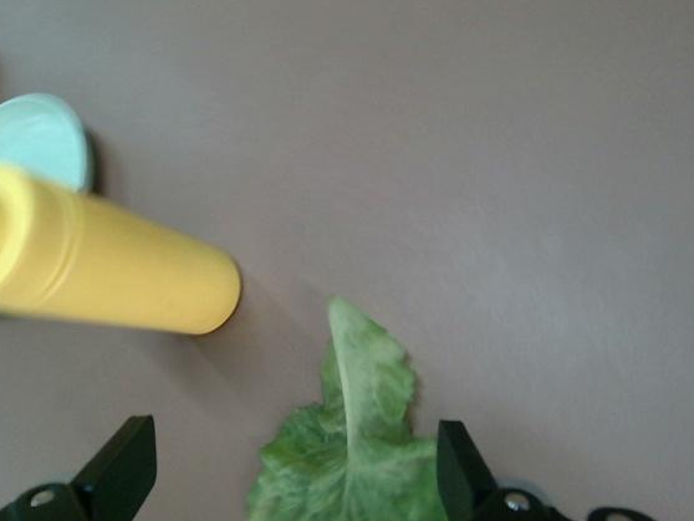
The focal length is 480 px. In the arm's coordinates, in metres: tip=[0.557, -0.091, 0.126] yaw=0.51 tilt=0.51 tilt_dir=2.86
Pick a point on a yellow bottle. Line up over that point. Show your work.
Yellow bottle: pixel (24, 246)
Spot straight below the gripper: (387, 406)
Offset right in the image: about -0.107 m
Offset up in the image: about 0.069 m
Image right, in the arm's axes = (cos(yaw), sin(yaw)) = (cos(0.51), sin(0.51)) = (0.873, 0.488)
Image up, in the arm's axes = (-sin(yaw), cos(yaw)) = (-0.488, 0.873)
Move = offset right * image right + offset up * image up = -0.107 * (0.873, 0.488) + 0.069 * (-0.488, 0.873) = (-0.127, 0.008) m
Target = tip + move = (0.557, -0.091) + (-0.127, 0.008) = (0.430, -0.083) m
Length of the move = sqrt((-0.127)^2 + 0.008^2) = 0.127 m
Lined up already (within 0.02 m)? 0.127 >= 0.02, so no
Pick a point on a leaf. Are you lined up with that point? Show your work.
Leaf: pixel (347, 480)
Spot straight below the gripper: (387, 406)
Offset right in the image: about -0.025 m
Offset up in the image: about -0.040 m
Image right, in the arm's axes = (cos(yaw), sin(yaw)) = (cos(0.51), sin(0.51)) = (0.873, 0.488)
Image up, in the arm's axes = (-sin(yaw), cos(yaw)) = (-0.488, 0.873)
Move = offset right * image right + offset up * image up = -0.025 * (0.873, 0.488) + (-0.040) * (-0.488, 0.873) = (-0.002, -0.047) m
Target = tip + move = (0.557, -0.091) + (-0.002, -0.047) = (0.555, -0.138) m
Length of the move = sqrt((-0.002)^2 + (-0.047)^2) = 0.047 m
Lined up (within 0.02 m)? 0.047 >= 0.02, so no
